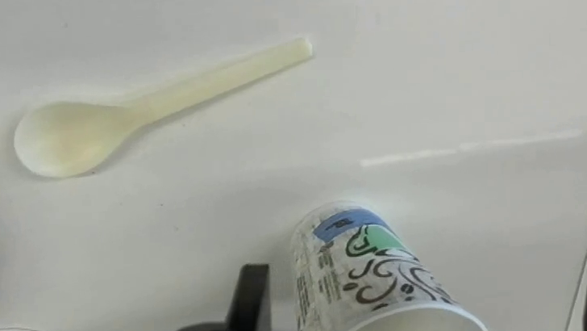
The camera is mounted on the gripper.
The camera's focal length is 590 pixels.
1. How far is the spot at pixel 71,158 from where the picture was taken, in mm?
Approximately 294 millimeters.
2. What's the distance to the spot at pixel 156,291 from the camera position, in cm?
It's about 34.5 centimeters away.
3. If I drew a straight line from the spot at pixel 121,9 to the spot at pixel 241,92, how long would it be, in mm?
I get 66 millimeters.
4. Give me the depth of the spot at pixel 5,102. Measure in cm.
Depth: 28.4 centimeters.
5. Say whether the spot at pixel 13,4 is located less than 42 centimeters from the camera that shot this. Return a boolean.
True
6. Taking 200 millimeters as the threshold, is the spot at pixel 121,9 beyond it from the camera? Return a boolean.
True
